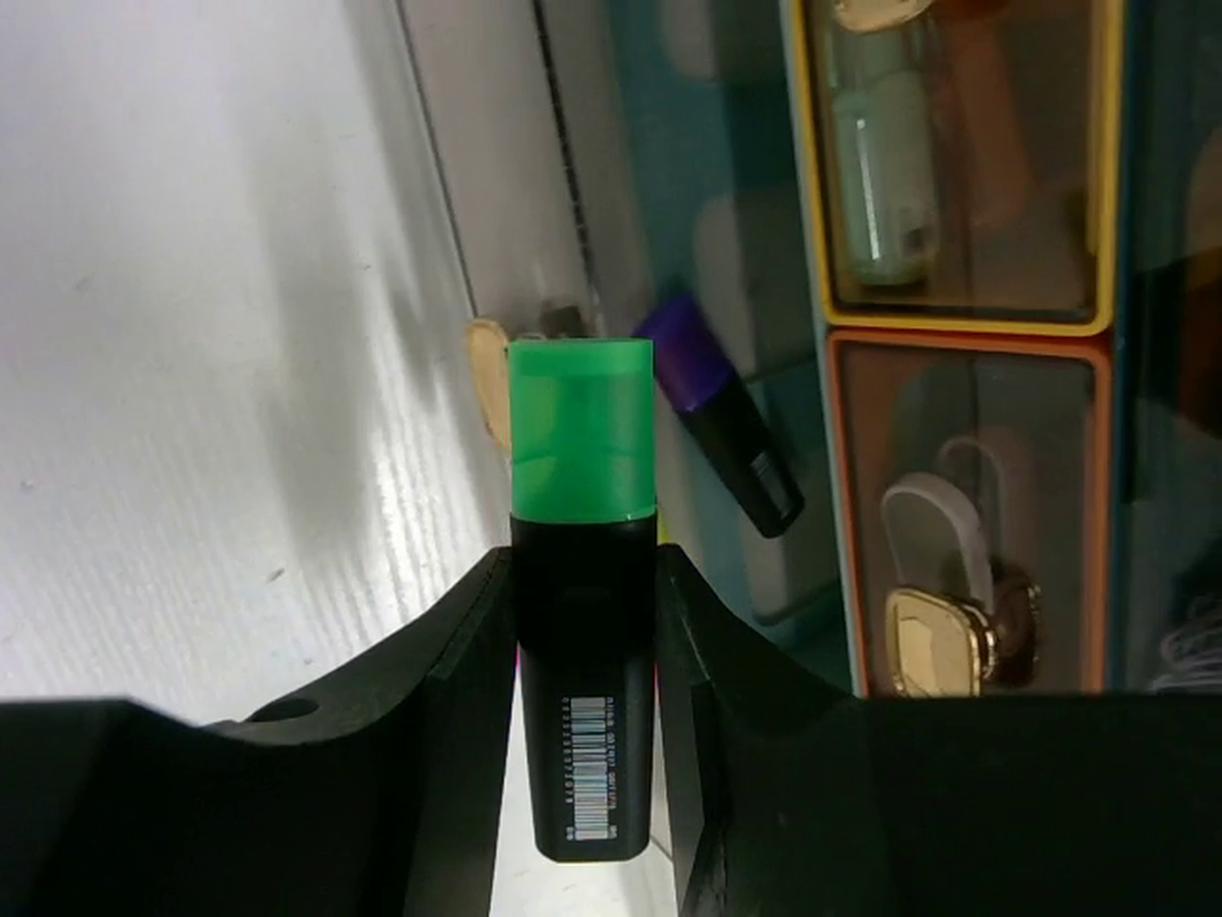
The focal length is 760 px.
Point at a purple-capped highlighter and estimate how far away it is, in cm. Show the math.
Pixel: (707, 392)
Edges: (693, 434), (751, 401)
Apparent size = sqrt((751 - 693)^2 + (434 - 401)^2) = 67 px
Real size ≈ 2.5 cm
Depth = focal length * real size / apparent size = 760 * 2.5 / 67 = 28.4 cm
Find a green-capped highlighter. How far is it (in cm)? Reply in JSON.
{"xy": [579, 392], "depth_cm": 12.0}
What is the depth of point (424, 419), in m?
0.234
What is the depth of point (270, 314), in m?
0.205
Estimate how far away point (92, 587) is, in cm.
19.5
